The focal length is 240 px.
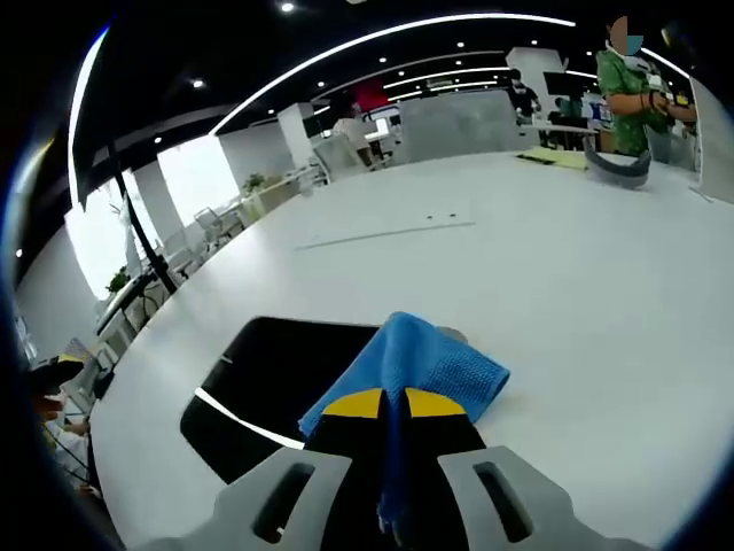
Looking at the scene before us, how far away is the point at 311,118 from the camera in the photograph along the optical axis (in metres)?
3.091

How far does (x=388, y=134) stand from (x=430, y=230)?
2668 millimetres

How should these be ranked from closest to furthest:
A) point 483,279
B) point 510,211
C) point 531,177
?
point 483,279, point 510,211, point 531,177

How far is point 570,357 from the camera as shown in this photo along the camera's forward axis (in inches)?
4.39

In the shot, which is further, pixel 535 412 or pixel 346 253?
pixel 346 253

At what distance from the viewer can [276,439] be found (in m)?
0.122

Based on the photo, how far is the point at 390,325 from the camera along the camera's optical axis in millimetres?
143

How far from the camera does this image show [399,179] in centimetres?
62.2

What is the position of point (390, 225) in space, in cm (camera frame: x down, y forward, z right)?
(-8.4, 35.8, 1.5)

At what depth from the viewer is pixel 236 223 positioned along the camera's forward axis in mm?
3599

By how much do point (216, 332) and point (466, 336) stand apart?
29.4cm

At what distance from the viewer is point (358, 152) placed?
5.493ft

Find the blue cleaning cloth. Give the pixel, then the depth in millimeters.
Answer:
[415, 365], 118 millimeters

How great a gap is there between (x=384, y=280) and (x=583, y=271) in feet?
0.639

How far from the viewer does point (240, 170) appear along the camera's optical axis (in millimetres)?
4326

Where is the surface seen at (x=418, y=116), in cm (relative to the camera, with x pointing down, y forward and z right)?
(-62.0, 75.1, 14.0)

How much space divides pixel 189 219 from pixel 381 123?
151.12 inches

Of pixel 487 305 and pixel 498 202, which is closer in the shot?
pixel 487 305
